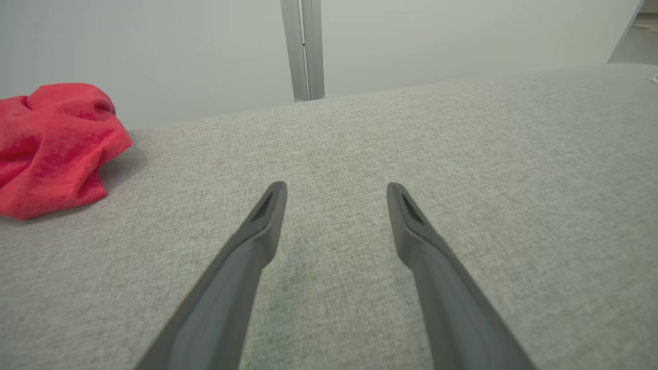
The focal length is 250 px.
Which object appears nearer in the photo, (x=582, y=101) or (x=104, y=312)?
(x=104, y=312)

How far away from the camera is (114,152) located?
0.16m

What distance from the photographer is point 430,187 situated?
0.490ft

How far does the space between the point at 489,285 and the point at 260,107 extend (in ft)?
1.84

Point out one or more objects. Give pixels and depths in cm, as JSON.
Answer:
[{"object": "garment", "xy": [52, 149], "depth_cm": 14.0}, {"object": "metal post", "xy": [298, 51], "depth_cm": 52.6}]

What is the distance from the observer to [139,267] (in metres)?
0.12

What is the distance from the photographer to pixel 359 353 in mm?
88

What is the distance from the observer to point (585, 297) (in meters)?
0.10

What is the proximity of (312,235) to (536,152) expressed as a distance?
16.8 cm

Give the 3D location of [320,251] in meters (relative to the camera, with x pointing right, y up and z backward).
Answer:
(-0.004, -0.035, -0.120)

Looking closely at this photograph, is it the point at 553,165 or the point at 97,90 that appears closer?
the point at 553,165

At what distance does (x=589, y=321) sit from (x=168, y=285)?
172mm

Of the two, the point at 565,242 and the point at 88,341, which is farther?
the point at 565,242

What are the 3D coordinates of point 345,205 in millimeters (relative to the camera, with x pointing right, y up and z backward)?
(10, -16, -141)

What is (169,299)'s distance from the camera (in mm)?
105

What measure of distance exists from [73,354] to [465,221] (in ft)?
0.59

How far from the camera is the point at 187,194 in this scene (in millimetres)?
155

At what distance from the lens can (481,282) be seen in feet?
0.34
